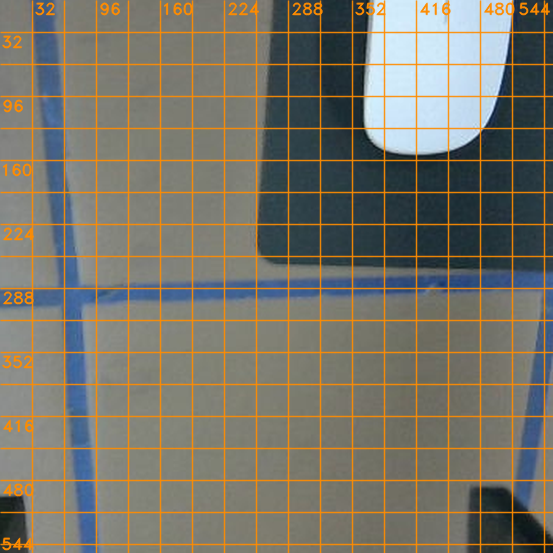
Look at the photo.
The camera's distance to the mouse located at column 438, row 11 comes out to 0.292m.
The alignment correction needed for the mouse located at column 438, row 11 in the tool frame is 0.088m right and 0.137m up.
